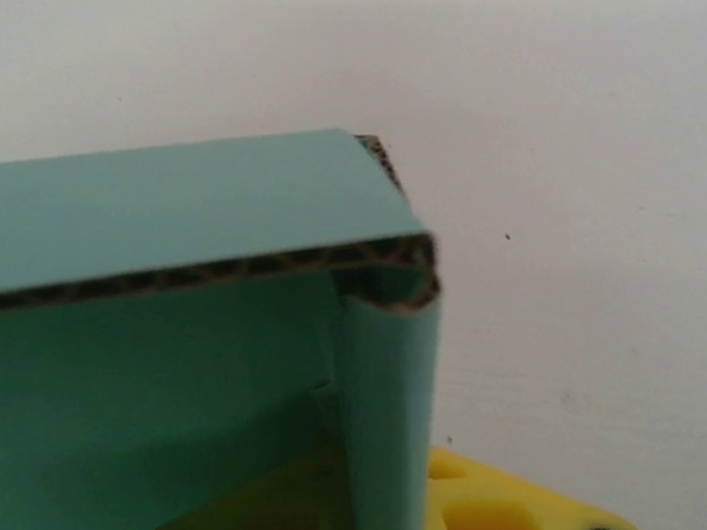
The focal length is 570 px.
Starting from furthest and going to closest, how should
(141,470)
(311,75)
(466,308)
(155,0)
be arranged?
1. (155,0)
2. (311,75)
3. (466,308)
4. (141,470)

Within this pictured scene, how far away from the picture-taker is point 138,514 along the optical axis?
0.115 m

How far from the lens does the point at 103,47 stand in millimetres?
201

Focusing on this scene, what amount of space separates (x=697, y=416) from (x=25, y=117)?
0.212 meters

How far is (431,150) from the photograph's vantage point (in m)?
0.159

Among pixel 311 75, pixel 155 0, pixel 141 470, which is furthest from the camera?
pixel 155 0

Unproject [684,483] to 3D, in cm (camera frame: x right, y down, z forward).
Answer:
(6.7, 4.4, 11.3)

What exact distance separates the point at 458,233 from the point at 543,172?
29 mm

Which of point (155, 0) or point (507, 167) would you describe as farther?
point (155, 0)

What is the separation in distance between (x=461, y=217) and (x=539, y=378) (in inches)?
1.78

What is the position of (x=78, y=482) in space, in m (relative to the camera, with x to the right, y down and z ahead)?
(-0.054, 0.042, 0.113)

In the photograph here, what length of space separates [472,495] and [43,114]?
18.5 cm

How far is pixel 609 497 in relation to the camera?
0.115 m

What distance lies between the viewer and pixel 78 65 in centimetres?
19.9

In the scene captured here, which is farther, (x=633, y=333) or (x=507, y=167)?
(x=507, y=167)

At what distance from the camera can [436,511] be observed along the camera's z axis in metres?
0.070

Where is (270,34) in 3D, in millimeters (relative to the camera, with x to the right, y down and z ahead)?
(-28, -77, 190)

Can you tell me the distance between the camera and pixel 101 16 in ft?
0.683

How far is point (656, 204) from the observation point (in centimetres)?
14.0

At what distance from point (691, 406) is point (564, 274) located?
3.9 centimetres

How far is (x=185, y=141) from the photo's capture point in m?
0.176

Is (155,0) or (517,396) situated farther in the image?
(155,0)

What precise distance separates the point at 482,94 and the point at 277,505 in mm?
130
